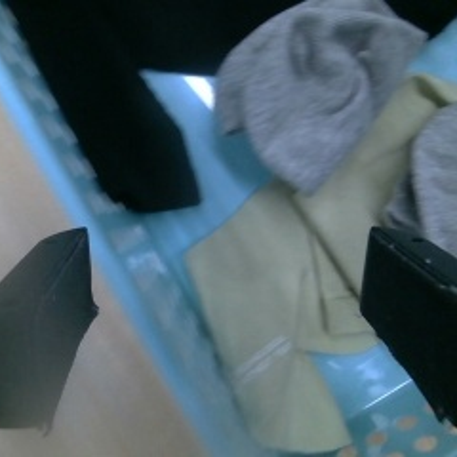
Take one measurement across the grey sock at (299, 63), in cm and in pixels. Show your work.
Actual span: about 6.0 cm
Opposite edges: (257, 29), (371, 121)
Span in pixels = sqrt((371 - 257)^2 + (121 - 29)^2) = 146 px
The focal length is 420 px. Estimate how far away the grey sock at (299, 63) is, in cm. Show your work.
Depth = focal length * actual span / span in pixels = 420 * 6.0 / 146 = 17.3 cm
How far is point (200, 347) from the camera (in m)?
0.179
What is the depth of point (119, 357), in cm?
21.3
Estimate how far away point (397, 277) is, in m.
0.084
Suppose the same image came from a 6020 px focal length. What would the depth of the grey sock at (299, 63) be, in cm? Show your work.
Depth = focal length * actual span / span in pixels = 6020 * 6.0 / 146 = 247.4 cm
